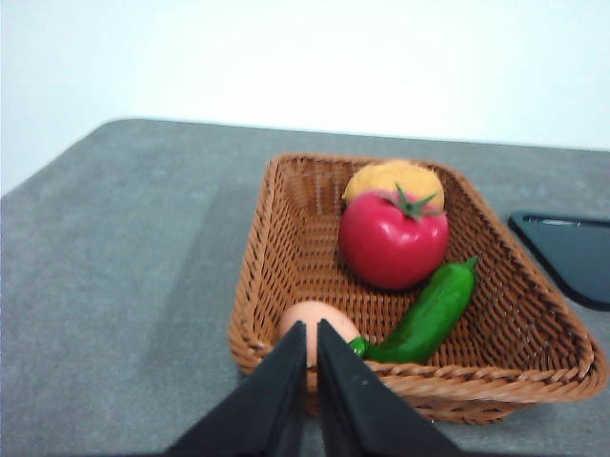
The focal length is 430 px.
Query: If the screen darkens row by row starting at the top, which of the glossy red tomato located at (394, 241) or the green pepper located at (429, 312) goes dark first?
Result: the glossy red tomato
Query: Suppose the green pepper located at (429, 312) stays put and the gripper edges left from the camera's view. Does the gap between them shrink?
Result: no
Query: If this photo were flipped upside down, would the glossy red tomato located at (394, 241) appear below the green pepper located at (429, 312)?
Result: yes
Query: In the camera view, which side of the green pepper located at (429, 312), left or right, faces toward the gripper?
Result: left
